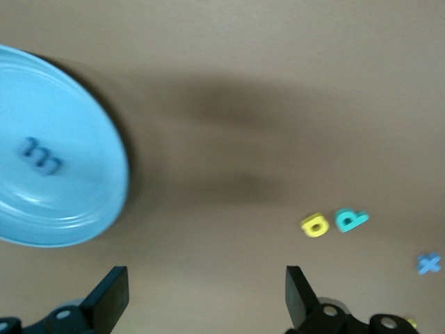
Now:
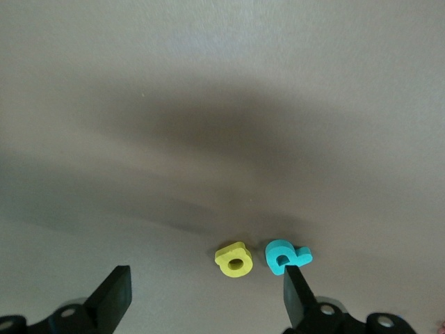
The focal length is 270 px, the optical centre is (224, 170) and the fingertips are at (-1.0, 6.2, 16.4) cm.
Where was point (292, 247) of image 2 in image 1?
[353, 212]
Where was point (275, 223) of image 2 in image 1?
[340, 197]
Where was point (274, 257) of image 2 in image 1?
[342, 220]
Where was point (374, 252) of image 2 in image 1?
[412, 208]
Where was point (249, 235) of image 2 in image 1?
[323, 207]
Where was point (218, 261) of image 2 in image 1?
[302, 227]
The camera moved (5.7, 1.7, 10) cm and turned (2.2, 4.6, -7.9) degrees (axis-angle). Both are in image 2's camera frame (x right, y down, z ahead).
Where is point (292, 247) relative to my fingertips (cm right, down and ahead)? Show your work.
Same point in image 1: (353, 212)
Lens distortion: small
With the camera's turn undone = (353, 212) rotated by (-2.2, -4.6, 7.9) degrees = (321, 237)
Disparity in x = 321 - 292 = 29 px
Pixels from centre = 321 - 224 = 97 px
Depth = (focal length × move right - pixels from centre × move ahead) / disparity = (270 × 5.7 - 97 × 10) / 29 = (1539 - 970) / 29 = 569 / 29 = 19.6 cm
Right of the camera = (x - centre x) × depth / focal length = (292 - 224) × 19.6 / 270 = 4.9 cm
Down from the camera = (y - centre y) × depth / focal length = (247 - 170) × 19.6 / 270 = 5.6 cm
From the fingertips = (right, down, depth) - fingertips = (4.9, 5.6, 19.6) - (-1.0, 6.2, 16.4) = (5.9, -0.6, 3.2) cm
Between the fingers? no
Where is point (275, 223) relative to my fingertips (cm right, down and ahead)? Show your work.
Same point in image 1: (340, 197)
Lens distortion: small
With the camera's turn undone = (340, 197) rotated by (-2.2, -4.6, 7.9) degrees = (310, 220)
Disparity in x = 310 - 275 = 35 px
Pixels from centre = 310 - 224 = 86 px
Depth = (focal length × move right - pixels from centre × move ahead) / disparity = (270 × 5.7 - 86 × 10) / 35 = (1539 - 860) / 35 = 679 / 35 = 19.4 cm
Right of the camera = (x - centre x) × depth / focal length = (275 - 224) × 19.4 / 270 = 3.7 cm
Down from the camera = (y - centre y) × depth / focal length = (223 - 170) × 19.4 / 270 = 3.8 cm
From the fingertips = (right, down, depth) - fingertips = (3.7, 3.8, 19.4) - (-1.0, 6.2, 16.4) = (4.7, -2.4, 3.0) cm
Between the fingers? no
